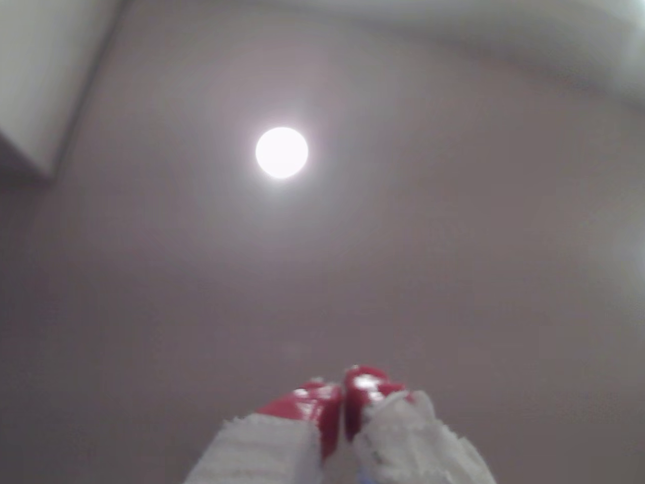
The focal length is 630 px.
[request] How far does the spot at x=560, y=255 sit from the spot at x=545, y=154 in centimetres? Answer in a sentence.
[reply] The real-world distance between the spot at x=545, y=154 and the spot at x=560, y=255 is approximately 14.2 centimeters.
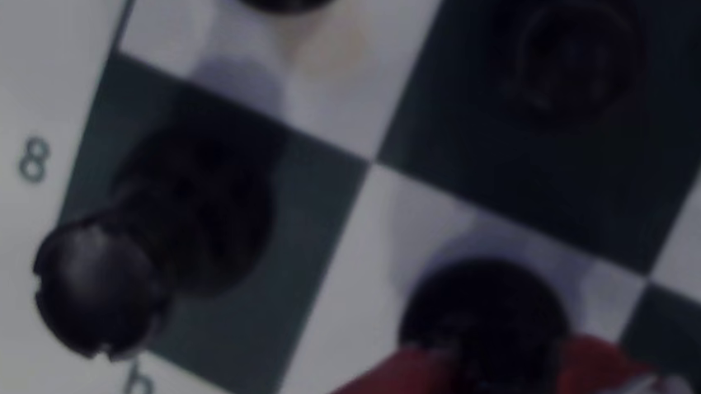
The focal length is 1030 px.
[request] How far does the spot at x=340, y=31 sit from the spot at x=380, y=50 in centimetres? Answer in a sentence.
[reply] The real-world distance between the spot at x=380, y=50 and the spot at x=340, y=31 is approximately 0.5 centimeters.
